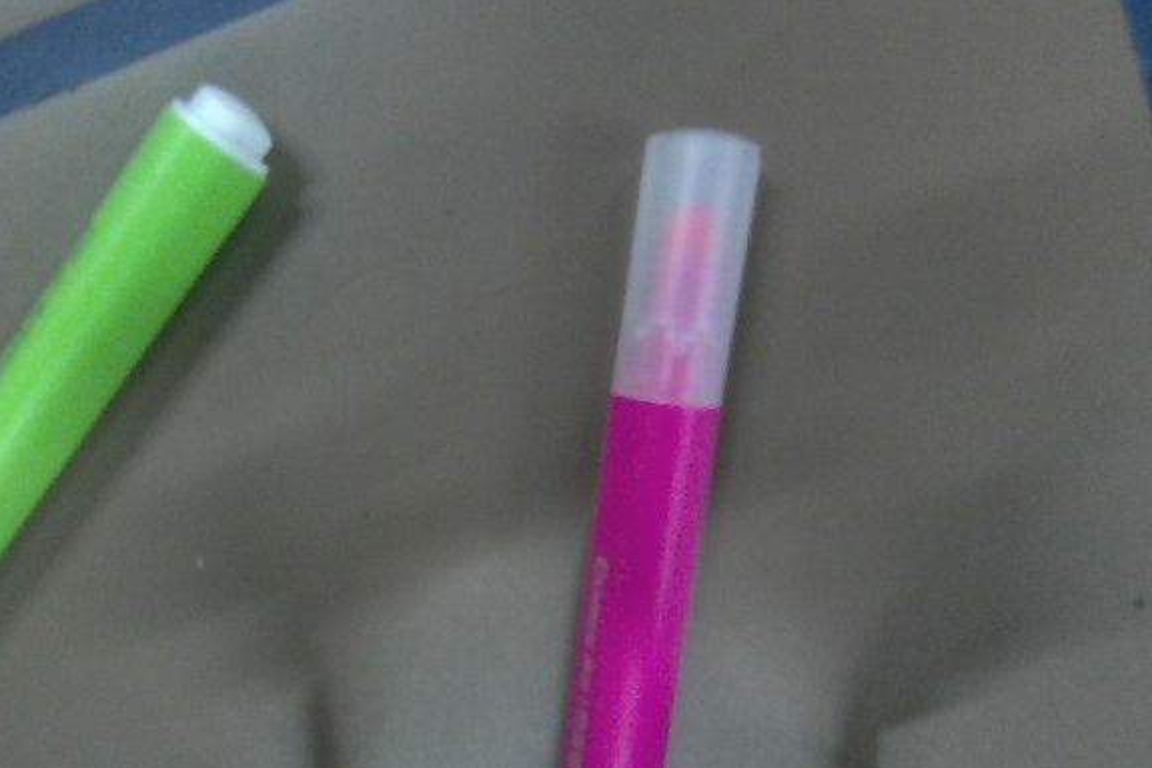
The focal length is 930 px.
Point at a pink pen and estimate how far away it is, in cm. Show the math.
Location: (700, 179)
Edge pixels: (593, 539), (696, 553)
Apparent size = sqrt((696 - 593)**2 + (553 - 539)**2) = 104 px
Real size ~ 1.5 cm
Depth = focal length * real size / apparent size = 930 * 1.5 / 104 = 13.4 cm
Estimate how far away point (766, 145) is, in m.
0.132
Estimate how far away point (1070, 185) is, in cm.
13.1
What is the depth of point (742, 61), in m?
0.131
